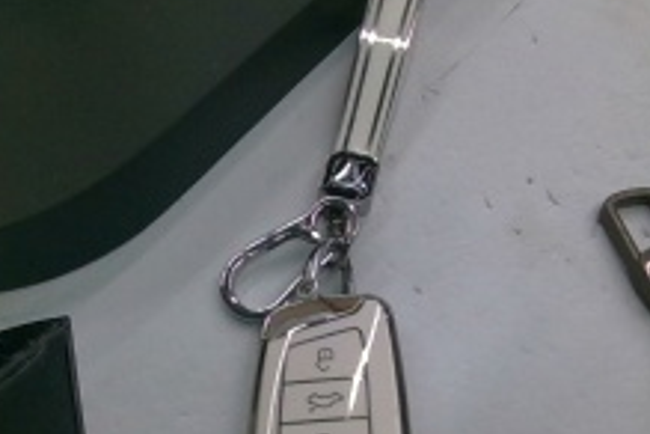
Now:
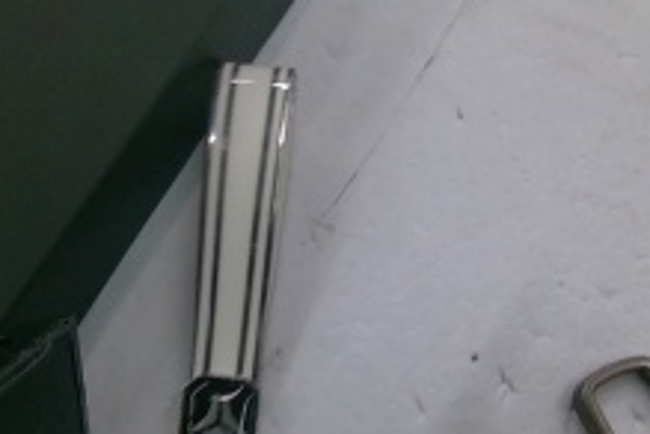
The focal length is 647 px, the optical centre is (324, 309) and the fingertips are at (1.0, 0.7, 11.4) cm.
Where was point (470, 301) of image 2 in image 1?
[530, 147]
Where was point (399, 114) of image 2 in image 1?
[491, 34]
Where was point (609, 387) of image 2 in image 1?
[627, 210]
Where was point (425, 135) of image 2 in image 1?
[508, 48]
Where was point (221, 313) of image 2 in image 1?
[358, 119]
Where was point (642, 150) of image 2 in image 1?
out of view
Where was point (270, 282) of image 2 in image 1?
[392, 112]
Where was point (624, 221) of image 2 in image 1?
[647, 115]
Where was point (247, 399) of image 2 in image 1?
[370, 169]
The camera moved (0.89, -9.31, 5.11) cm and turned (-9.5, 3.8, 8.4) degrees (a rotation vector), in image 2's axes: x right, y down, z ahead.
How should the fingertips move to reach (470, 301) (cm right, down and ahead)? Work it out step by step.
Match in image 1: (530, 147)
Lens distortion: small
Without the rotation = (530, 147) rotated by (9.5, -3.8, -8.4) degrees = (460, 4)
Parallax in y = 4 - 301 = -297 px
Pixels from centre = 4 - 309 = -305 px
Depth = (focal length × move down - pixels from centre × move ahead) / parallax = (647 × (-9.31) - (-305) × 5.11) / (-297) = (-6023.57 - (-1558.55)) / (-297) = -4465.02 / (-297) = 15.0 cm
Right of the camera = (x - centre x) × depth / focal length = (470 - 324) × 15.0 / 647 = 3.4 cm
Down from the camera = (y - centre y) × depth / focal length = (301 - 309) × 15.0 / 647 = -0.2 cm
From the fingertips = (right, down, depth) - fingertips = (3.4, -0.2, 15.0) - (1.0, 0.7, 11.4) = (2.4, -0.9, 3.6) cm
Between the fingers? no
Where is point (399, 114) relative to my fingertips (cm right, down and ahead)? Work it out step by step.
Match in image 1: (491, 34)
Lens distortion: small
Without the rotation = (491, 34) rotated by (9.5, -3.8, -8.4) degrees = (406, -119)
Parallax in y = -119 - 114 = -233 px
Pixels from centre = -119 - 309 = -428 px
Depth = (focal length × move down - pixels from centre × move ahead) / parallax = (647 × (-9.31) - (-428) × 5.11) / (-233) = (-6023.57 - (-2187.08)) / (-233) = -3836.49 / (-233) = 16.5 cm
Right of the camera = (x - centre x) × depth / focal length = (399 - 324) × 16.5 / 647 = 1.9 cm
Down from the camera = (y - centre y) × depth / focal length = (114 - 309) × 16.5 / 647 = -5.0 cm
From the fingertips = (right, down, depth) - fingertips = (1.9, -5.0, 16.5) - (1.0, 0.7, 11.4) = (0.9, -5.7, 5.1) cm
Between the fingers? no
